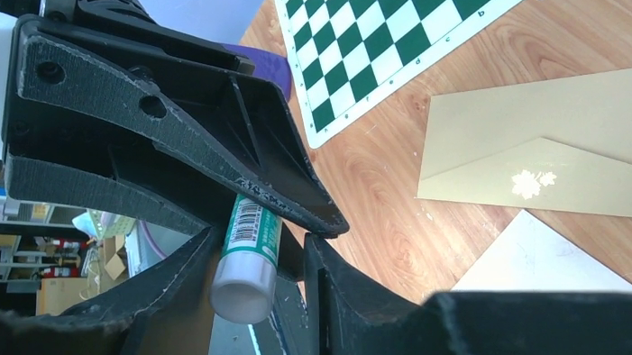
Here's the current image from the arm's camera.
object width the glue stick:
18 mm
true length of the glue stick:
40 mm
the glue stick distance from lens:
112 mm
